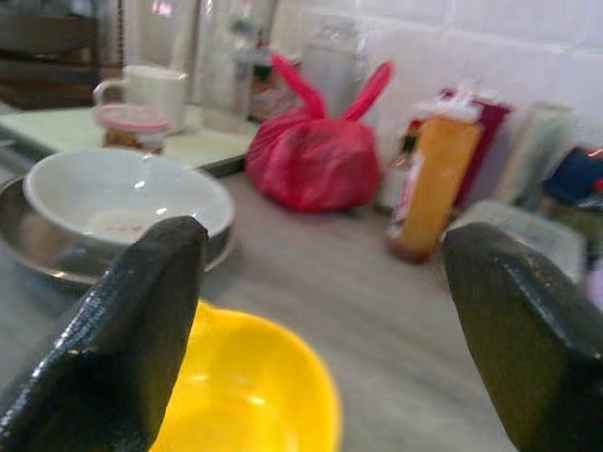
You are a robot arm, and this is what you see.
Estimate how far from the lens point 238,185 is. 511 mm
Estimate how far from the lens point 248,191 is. 497 mm
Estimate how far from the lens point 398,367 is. 273 mm
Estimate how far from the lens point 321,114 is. 499 mm
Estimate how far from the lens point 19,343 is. 231 mm
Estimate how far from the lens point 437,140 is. 367 mm
